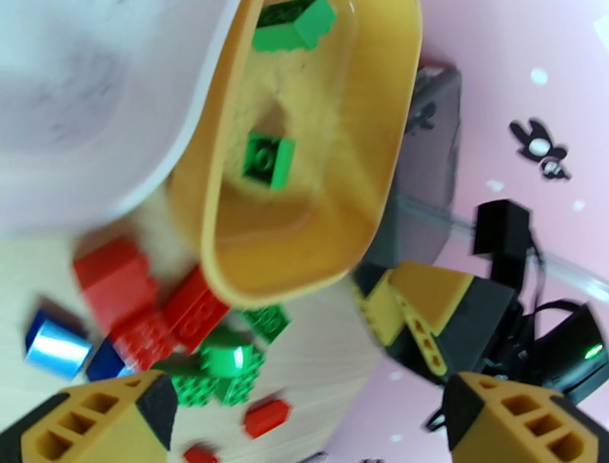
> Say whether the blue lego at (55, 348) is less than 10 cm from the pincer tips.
Nope.
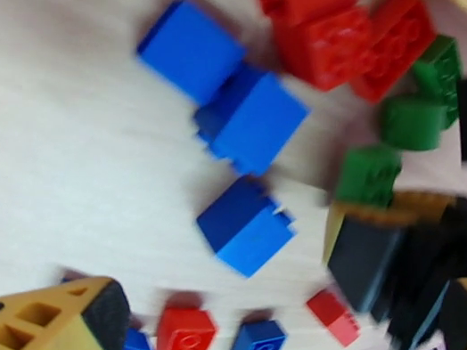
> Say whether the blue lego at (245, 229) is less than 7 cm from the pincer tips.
Nope.
